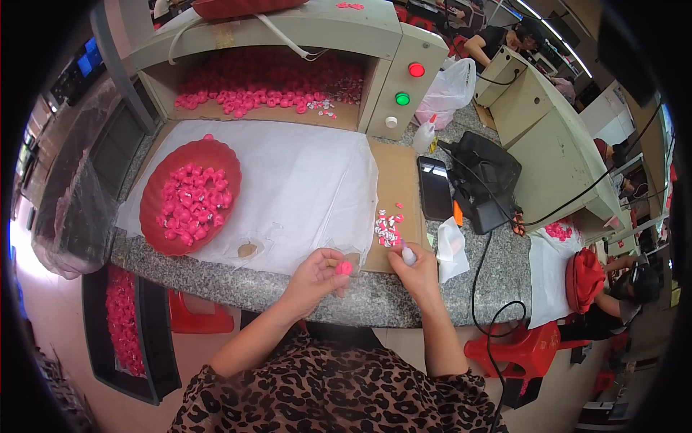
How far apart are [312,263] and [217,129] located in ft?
1.372

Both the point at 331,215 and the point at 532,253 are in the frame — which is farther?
the point at 532,253

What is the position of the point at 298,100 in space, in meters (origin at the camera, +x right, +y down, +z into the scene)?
(-0.126, -0.329, 0.458)

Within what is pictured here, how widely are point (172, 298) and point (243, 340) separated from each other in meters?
0.540

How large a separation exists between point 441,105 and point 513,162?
273mm

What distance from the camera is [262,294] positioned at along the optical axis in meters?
0.361

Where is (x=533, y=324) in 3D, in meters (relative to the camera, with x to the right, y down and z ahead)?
(0.536, 0.262, 0.438)

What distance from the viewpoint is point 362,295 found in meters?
0.391

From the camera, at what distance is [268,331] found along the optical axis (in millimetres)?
296

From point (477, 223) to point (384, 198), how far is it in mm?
238

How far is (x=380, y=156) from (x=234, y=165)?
1.047ft

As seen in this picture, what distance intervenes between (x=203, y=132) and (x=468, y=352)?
63.68 inches

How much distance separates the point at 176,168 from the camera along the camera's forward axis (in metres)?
0.363

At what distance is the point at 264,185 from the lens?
0.401 metres

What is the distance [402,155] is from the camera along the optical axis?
493 millimetres

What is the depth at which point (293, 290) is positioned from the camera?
317mm

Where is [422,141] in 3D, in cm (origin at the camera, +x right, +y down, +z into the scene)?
(17.1, -22.3, 47.4)

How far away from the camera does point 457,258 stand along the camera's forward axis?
42.9 cm

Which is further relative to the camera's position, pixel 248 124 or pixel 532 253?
pixel 532 253

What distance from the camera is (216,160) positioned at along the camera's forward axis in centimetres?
39.5
